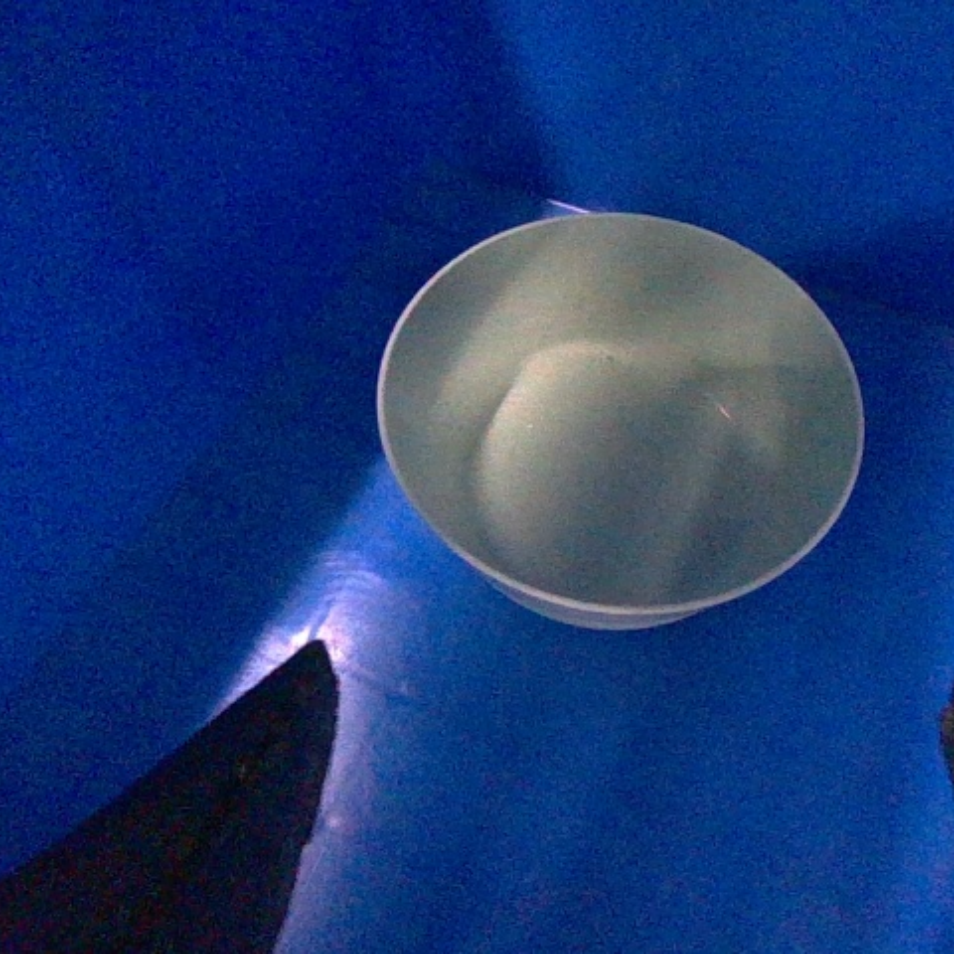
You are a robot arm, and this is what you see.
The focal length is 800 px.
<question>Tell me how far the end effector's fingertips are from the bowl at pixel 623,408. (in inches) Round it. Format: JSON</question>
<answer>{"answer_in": 6}</answer>
